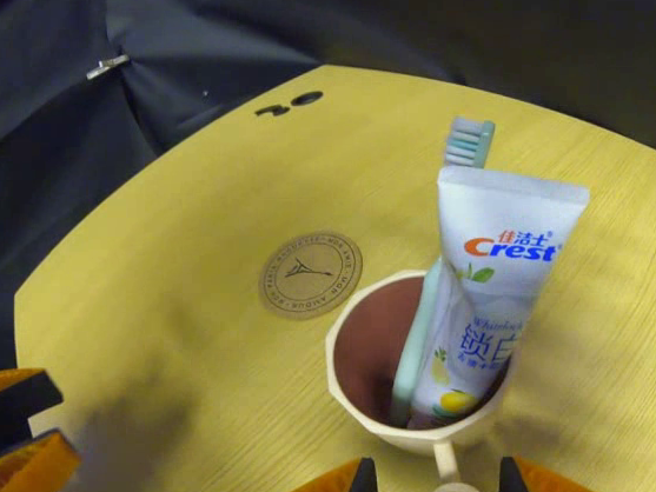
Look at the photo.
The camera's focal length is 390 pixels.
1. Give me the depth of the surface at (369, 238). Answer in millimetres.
The camera is 308 millimetres from the surface at (369, 238).
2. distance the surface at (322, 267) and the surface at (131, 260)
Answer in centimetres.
About 27.8 centimetres apart.
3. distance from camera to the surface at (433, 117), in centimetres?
Its depth is about 41.9 centimetres.
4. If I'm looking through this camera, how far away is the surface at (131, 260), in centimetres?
Estimated at 43.2 centimetres.
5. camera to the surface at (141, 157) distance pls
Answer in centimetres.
Around 95.4 centimetres.
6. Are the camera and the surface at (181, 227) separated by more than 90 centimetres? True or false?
False
